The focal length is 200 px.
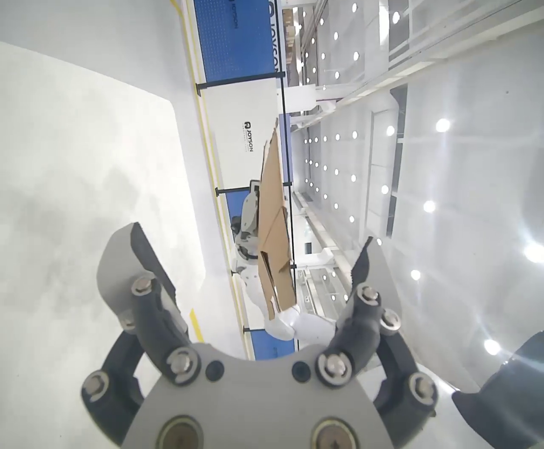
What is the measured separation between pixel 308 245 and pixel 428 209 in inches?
137.08

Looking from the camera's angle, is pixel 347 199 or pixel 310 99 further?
pixel 347 199

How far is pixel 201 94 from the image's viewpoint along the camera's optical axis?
272.6cm

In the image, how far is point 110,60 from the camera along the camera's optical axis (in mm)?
1128

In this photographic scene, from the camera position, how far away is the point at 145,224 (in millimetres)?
420

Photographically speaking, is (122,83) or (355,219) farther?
(355,219)

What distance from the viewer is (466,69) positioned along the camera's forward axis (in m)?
2.791

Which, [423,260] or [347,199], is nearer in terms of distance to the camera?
[423,260]

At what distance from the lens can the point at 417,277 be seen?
13.684 ft

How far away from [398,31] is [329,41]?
210.6 cm

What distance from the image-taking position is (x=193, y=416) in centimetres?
4.9

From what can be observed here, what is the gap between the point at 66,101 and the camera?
0.246 meters

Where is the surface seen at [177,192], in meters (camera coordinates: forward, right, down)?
(0.576, -0.236, -0.101)

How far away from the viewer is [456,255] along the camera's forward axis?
10.950ft

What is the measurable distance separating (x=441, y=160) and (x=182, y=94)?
14.082ft

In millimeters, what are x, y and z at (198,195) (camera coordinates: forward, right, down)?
(2465, -744, -398)

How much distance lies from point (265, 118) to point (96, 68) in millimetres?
2106

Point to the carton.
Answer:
(273, 221)
